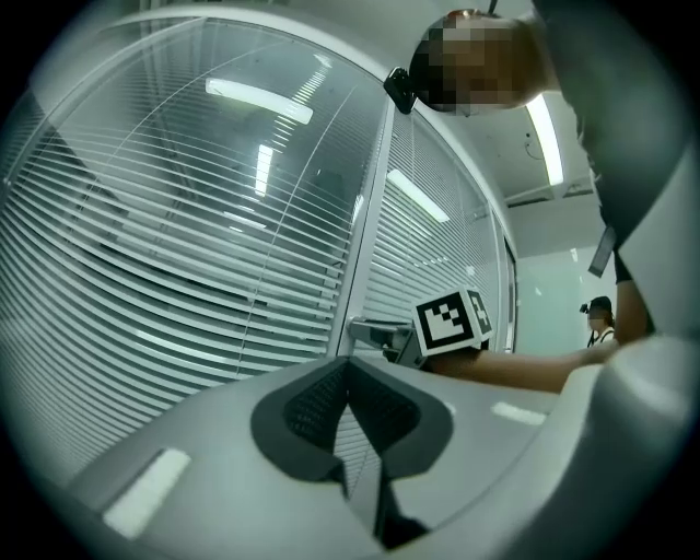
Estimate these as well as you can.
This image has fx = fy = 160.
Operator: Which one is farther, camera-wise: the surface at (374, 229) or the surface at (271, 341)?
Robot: It's the surface at (374, 229).
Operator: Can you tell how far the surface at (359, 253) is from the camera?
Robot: About 33 cm from the camera.
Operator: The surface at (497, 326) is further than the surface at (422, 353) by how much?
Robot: By about 62 cm.
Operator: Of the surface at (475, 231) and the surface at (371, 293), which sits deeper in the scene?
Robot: The surface at (475, 231) is further away.
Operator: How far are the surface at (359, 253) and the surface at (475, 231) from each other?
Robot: About 82 cm apart.
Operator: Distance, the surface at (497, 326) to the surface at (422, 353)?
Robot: 104 cm or so.
